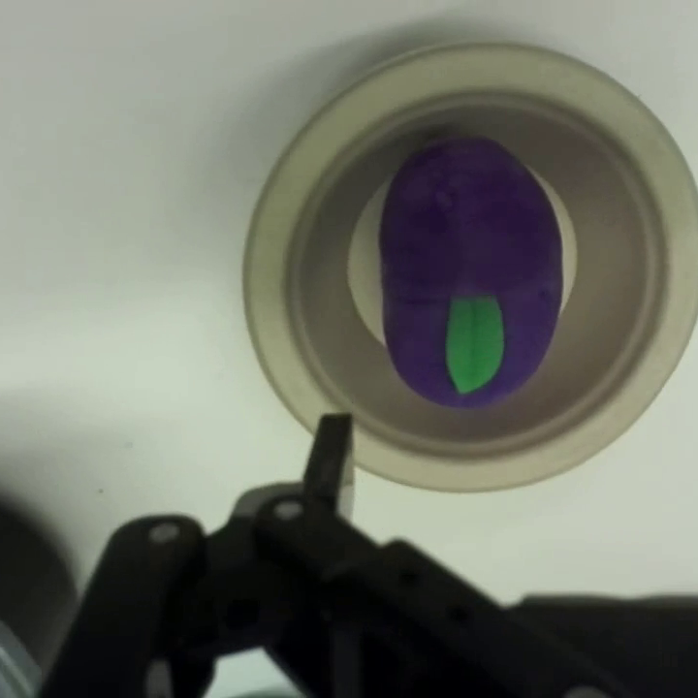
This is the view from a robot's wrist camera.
Let's figure out how wide the purple plush toy at x=469, y=224 is. Report lengths in cm. Answer: ~5.3 cm
Tell me the distance from the viewpoint to the purple plush toy at x=469, y=224. Report lengths in cm. Answer: ~20.2 cm
Give the depth of the bowl at x=508, y=93 relative to the camera. Report lengths in cm. Answer: ~22.1 cm
